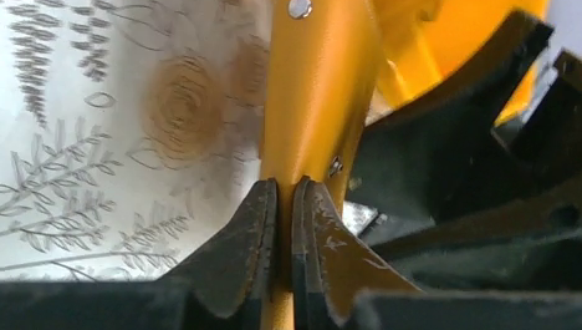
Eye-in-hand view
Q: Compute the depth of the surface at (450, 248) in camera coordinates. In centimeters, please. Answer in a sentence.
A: The surface at (450, 248) sits 16.0 cm from the camera.
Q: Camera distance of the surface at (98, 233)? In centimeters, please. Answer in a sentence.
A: The range from the camera to the surface at (98, 233) is 17.3 cm.
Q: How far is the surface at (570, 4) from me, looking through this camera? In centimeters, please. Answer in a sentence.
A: Looking through the camera, the surface at (570, 4) is about 68.8 cm away.
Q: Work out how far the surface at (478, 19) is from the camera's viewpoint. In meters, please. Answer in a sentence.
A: The surface at (478, 19) sits 0.335 m from the camera.
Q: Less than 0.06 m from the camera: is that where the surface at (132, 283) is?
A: Yep
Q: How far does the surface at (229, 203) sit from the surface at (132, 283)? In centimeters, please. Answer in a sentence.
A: The vector from the surface at (132, 283) to the surface at (229, 203) has a length of 18.9 cm.
